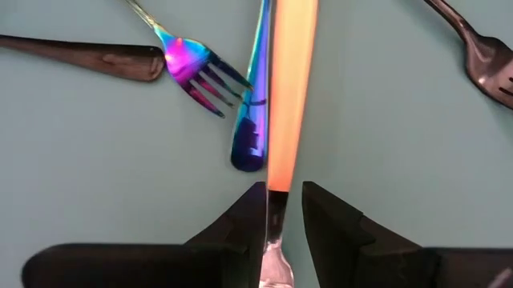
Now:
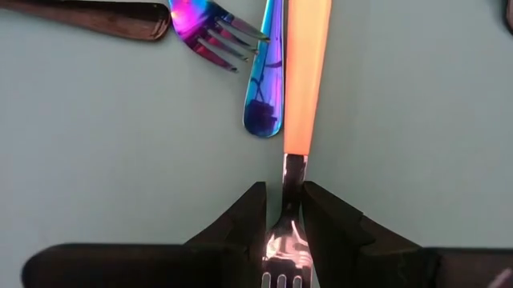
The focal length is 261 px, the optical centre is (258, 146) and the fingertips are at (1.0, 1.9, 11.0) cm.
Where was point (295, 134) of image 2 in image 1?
[278, 168]
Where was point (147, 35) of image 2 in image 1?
[143, 76]
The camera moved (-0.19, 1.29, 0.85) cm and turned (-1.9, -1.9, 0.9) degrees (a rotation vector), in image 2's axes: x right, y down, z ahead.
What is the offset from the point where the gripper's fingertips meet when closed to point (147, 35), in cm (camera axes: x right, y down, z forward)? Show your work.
Same point in image 1: (143, 76)
Lens distortion: small
Without the rotation = (143, 76) rotated by (1.9, 1.9, -0.9) degrees = (151, 69)
Disparity in y = 69 − 35 = 34 px
Pixels from centre = 69 − 146 = -77 px
Depth = (focal length × move down − pixels from centre × move ahead) / disparity = (261 × 1.29 − (-77) × 0.85) / 34 = (336.69 − (-65.45)) / 34 = 402.14 / 34 = 11.8 cm
Right of the camera = (x − centre x) × depth / focal length = (147 − 258) × 11.8 / 261 = -5.0 cm
Down from the camera = (y − centre y) × depth / focal length = (35 − 146) × 11.8 / 261 = -5.0 cm
Offset = (right, down, depth) − fingertips = (-5.0, -5.0, 11.8) − (1.0, 1.9, 11.0) = (-6.0, -6.9, 0.8) cm
Between the fingers? no
